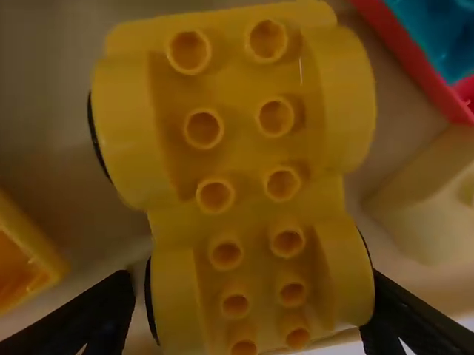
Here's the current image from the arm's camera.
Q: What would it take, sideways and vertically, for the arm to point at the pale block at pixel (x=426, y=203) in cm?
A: 5.5 cm to the right; 2.8 cm up
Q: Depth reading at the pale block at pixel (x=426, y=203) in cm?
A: 8.6 cm
